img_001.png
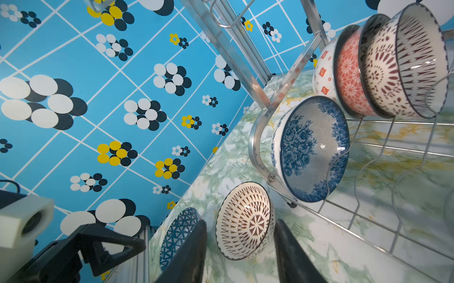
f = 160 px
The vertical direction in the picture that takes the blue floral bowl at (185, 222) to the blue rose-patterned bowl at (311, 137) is up.
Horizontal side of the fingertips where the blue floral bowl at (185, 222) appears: left
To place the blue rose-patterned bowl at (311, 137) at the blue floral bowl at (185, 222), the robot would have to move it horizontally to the left in the image.
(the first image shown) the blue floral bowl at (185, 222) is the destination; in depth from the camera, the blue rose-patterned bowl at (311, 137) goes farther
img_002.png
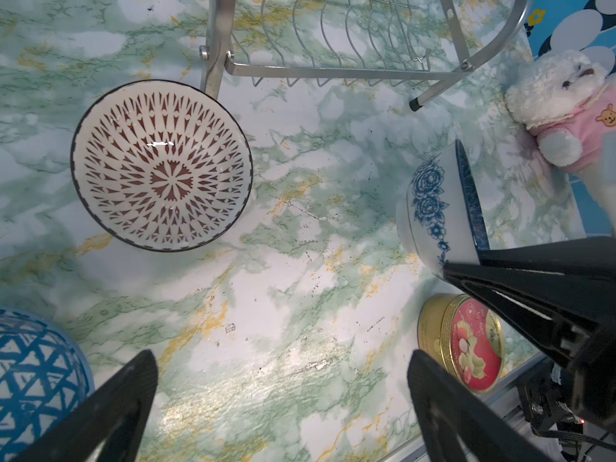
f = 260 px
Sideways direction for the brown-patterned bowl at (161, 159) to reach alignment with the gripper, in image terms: right.
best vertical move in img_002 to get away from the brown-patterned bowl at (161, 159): down
